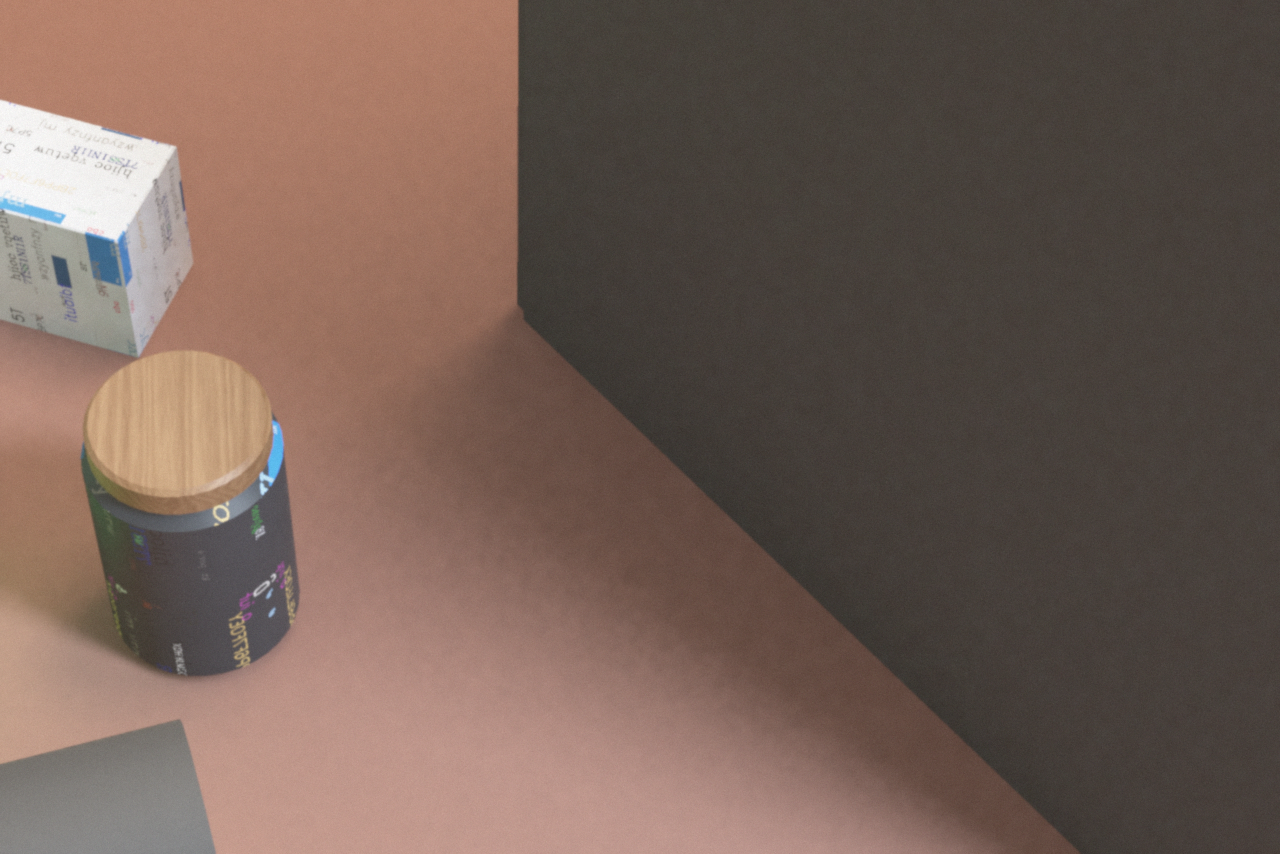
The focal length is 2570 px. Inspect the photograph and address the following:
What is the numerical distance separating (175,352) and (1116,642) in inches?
14.71

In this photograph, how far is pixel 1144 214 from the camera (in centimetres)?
78.3

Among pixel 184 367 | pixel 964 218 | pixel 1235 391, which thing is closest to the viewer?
pixel 1235 391

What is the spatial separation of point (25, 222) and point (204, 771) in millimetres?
255

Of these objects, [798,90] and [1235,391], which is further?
[798,90]

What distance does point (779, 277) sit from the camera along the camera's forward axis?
97.5cm

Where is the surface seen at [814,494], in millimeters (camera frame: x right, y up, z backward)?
(71, -27, -1040)

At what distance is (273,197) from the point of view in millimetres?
1217

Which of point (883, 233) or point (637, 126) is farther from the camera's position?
point (637, 126)

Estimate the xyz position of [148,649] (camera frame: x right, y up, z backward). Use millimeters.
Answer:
(-199, -90, -1037)

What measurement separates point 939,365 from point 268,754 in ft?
1.045

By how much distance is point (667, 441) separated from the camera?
1.121m

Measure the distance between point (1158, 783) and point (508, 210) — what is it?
441 millimetres

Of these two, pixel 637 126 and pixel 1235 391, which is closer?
pixel 1235 391

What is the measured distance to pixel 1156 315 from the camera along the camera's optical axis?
804 mm

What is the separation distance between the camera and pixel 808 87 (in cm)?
89.4

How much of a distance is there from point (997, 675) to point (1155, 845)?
0.288 ft

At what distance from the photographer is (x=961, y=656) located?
3.318 feet

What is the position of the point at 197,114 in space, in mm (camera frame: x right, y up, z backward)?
(-215, 152, -1249)

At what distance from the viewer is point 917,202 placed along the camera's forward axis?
34.50 inches

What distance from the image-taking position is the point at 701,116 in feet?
3.151

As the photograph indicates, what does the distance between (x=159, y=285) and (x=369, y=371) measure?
0.102 meters

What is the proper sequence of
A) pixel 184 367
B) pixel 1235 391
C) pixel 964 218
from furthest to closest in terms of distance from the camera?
pixel 184 367 → pixel 964 218 → pixel 1235 391
